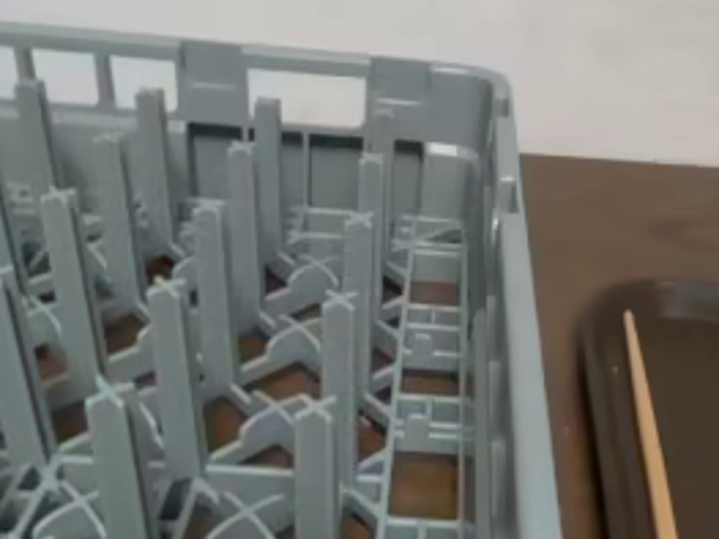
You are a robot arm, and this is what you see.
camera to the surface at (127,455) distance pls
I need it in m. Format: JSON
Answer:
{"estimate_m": 0.260}
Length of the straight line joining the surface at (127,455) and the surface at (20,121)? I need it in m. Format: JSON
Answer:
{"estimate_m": 0.276}
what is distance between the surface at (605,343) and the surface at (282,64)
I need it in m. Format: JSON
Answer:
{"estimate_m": 0.214}
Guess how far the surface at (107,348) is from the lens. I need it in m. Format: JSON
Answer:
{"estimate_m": 0.405}
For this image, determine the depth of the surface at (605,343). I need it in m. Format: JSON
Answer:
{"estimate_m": 0.416}
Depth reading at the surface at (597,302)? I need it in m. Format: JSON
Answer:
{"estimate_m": 0.445}
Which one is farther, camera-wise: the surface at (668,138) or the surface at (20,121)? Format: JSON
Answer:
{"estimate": "surface at (668,138)"}
